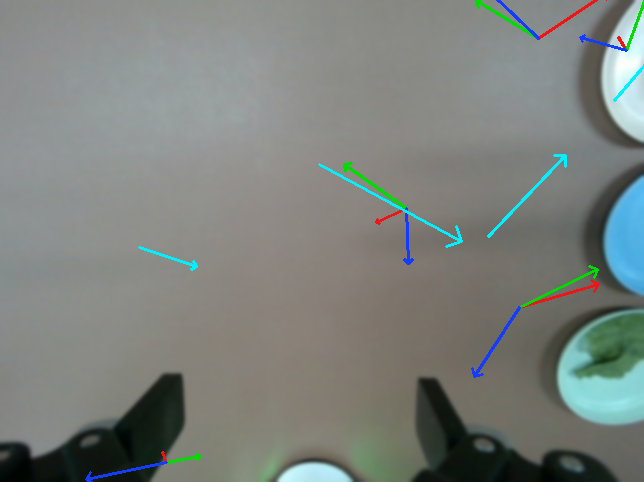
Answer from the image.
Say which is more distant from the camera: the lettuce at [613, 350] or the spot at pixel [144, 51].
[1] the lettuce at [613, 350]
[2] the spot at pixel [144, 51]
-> 1
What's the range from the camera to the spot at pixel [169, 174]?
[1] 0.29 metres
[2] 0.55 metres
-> 2
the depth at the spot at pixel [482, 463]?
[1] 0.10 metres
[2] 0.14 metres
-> 1
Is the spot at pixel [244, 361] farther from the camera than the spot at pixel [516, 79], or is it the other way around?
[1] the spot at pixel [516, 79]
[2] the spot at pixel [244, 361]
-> 2
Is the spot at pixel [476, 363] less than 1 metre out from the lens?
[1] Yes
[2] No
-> 1
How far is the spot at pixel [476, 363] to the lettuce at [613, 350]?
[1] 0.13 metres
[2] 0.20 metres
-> 2
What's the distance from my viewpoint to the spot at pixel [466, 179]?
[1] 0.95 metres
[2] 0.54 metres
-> 2
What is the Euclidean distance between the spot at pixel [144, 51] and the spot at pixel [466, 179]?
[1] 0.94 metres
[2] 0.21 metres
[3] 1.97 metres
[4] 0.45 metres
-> 4
